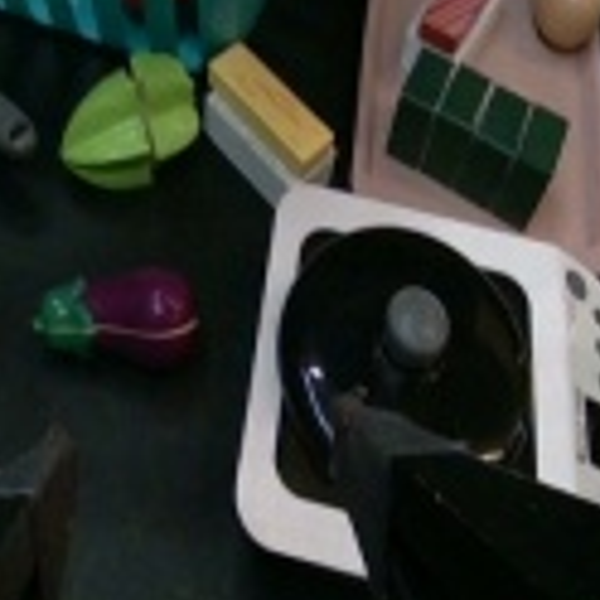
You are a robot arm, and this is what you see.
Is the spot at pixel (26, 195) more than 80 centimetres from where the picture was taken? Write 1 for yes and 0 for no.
0

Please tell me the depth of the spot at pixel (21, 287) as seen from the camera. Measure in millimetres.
354 millimetres.

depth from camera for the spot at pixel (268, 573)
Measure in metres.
0.329 metres.

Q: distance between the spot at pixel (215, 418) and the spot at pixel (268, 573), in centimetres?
5.8 centimetres.

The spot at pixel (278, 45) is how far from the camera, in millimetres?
455 millimetres.

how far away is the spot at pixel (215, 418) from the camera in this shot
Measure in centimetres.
35.0 centimetres.

